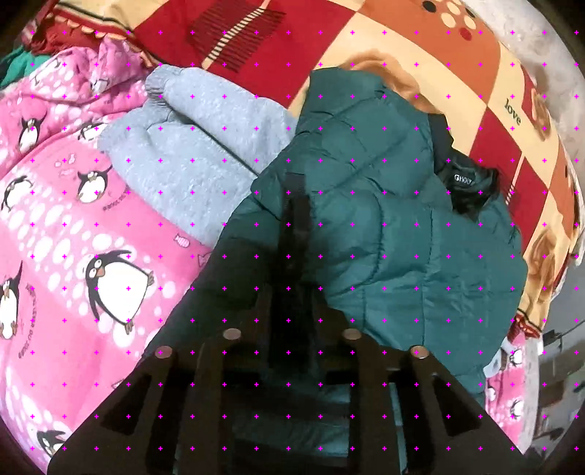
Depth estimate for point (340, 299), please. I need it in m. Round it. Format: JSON {"result_m": 0.15}
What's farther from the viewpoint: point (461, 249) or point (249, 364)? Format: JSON {"result": "point (461, 249)"}
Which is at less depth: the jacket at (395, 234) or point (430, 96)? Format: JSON {"result": "jacket at (395, 234)"}
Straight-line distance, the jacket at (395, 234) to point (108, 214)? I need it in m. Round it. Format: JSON {"result_m": 0.23}
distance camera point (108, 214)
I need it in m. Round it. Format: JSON {"result_m": 0.14}
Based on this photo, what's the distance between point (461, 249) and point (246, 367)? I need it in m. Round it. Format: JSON {"result_m": 0.22}
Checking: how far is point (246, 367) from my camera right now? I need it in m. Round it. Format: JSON {"result_m": 0.06}
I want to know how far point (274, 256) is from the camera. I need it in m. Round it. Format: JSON {"result_m": 0.16}
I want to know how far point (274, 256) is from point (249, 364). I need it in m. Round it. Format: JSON {"result_m": 0.09}
